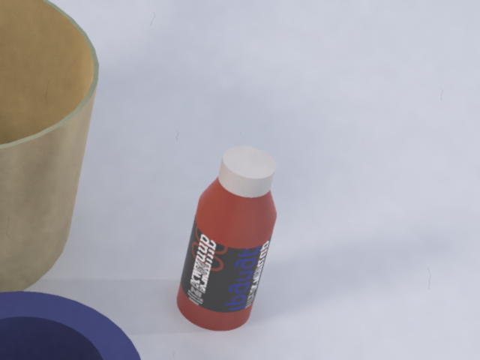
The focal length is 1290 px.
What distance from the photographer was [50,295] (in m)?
0.68

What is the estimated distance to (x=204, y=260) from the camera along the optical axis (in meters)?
0.73

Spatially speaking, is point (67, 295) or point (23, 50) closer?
point (67, 295)

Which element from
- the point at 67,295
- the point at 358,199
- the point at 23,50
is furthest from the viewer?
the point at 358,199

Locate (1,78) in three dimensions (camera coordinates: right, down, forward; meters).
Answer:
(-0.155, -0.066, 0.837)

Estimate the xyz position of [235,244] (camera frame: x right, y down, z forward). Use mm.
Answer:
(-2, 36, 717)

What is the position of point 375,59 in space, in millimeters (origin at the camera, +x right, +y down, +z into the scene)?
(110, -98, 1051)

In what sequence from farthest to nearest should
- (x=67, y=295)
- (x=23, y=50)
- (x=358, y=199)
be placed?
(x=358, y=199) → (x=23, y=50) → (x=67, y=295)

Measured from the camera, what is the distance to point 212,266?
72.9cm

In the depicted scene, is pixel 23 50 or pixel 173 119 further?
pixel 173 119

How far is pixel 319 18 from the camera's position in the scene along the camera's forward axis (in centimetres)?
108.8

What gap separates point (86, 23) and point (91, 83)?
0.27m

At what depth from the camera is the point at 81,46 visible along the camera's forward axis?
771 mm

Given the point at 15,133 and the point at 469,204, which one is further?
the point at 469,204

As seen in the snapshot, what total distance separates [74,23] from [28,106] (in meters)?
0.08

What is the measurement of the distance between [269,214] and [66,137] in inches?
4.73

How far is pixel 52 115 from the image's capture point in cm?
82.0

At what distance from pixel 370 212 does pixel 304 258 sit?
0.08m

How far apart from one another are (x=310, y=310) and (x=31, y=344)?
0.19m

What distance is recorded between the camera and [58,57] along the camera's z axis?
799 millimetres

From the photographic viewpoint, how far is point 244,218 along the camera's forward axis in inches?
28.00

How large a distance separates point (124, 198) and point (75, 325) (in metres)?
0.18

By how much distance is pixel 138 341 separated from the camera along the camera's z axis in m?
0.74
